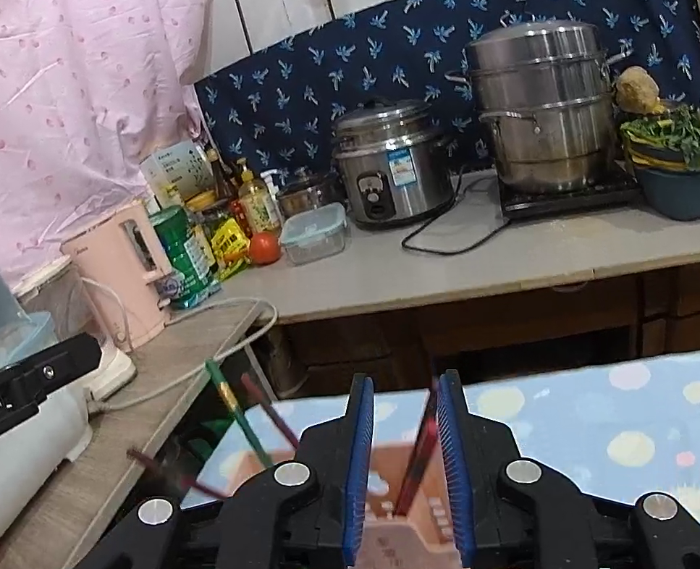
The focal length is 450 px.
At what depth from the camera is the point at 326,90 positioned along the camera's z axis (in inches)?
45.29

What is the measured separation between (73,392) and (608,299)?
34.56 inches

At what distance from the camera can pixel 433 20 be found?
3.198 feet

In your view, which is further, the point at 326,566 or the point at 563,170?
the point at 563,170

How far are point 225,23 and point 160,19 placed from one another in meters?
0.268

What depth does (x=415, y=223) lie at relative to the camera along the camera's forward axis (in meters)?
0.977

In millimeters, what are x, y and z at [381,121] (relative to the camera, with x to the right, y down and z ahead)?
(61, -341, 896)

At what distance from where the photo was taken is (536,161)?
0.756 m

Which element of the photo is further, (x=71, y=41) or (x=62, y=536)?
(x=71, y=41)

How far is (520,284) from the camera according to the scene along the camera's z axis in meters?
0.635

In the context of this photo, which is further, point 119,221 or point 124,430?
point 119,221

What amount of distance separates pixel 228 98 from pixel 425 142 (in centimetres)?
67.3

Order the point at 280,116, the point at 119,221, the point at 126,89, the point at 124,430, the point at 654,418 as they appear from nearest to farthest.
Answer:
the point at 654,418
the point at 124,430
the point at 119,221
the point at 126,89
the point at 280,116

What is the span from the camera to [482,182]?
1.122m

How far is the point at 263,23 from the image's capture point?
3.901 ft

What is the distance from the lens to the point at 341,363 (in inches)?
37.45

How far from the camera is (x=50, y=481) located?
1.551 ft

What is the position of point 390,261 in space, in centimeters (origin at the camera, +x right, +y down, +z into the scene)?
(7.6, -4.3, 83.8)

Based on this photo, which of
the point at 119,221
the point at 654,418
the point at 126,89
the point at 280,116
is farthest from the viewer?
the point at 280,116

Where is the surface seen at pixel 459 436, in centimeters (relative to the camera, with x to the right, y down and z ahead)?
(2.3, 3.3, 9.1)

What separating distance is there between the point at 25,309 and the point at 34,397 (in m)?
0.561

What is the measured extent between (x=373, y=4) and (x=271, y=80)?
0.361 metres

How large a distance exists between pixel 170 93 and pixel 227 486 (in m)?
1.064
